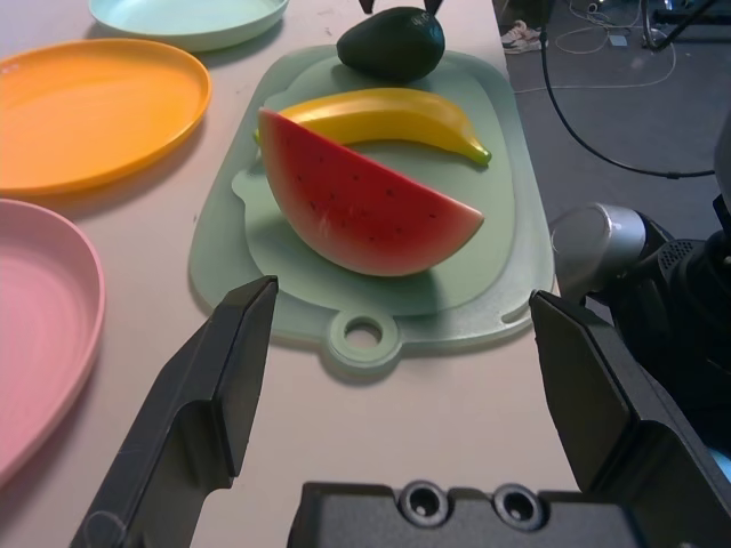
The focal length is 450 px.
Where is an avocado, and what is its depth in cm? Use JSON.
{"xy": [396, 46], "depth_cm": 36.8}
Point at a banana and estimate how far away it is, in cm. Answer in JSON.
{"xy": [377, 113], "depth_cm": 32.4}
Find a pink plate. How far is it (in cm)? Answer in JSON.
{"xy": [51, 279], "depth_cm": 25.7}
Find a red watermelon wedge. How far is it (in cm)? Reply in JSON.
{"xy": [374, 222], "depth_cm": 23.3}
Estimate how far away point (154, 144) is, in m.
0.334
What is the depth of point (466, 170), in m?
0.324
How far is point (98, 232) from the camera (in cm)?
28.8
